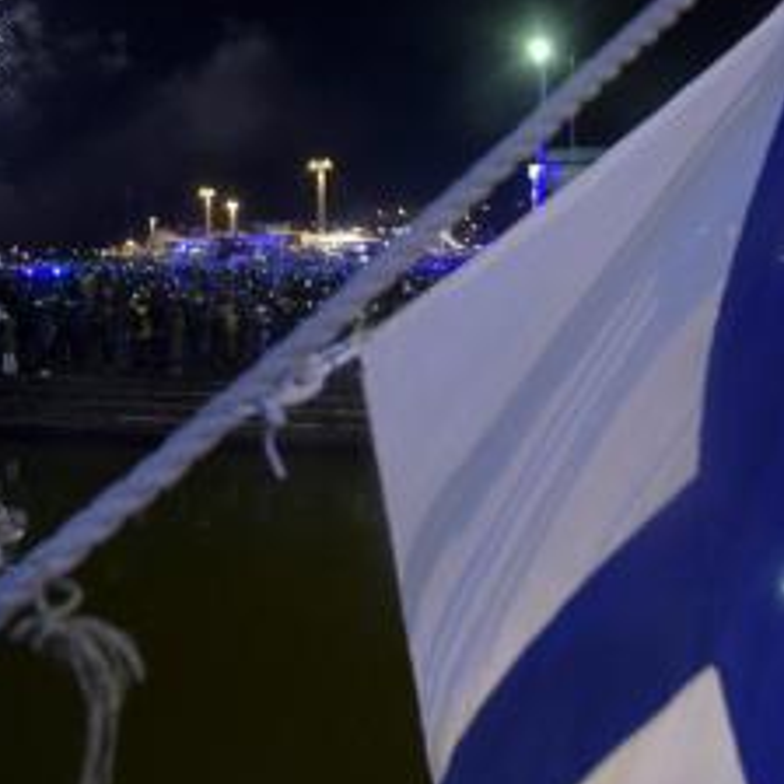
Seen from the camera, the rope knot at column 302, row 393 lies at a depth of 38.4in.
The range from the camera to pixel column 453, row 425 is 39.7in.
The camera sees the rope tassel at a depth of 36.3in.
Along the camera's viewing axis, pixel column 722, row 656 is 35.4in out.
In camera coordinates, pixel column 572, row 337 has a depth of 38.9in.
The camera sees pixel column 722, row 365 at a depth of 37.4in.
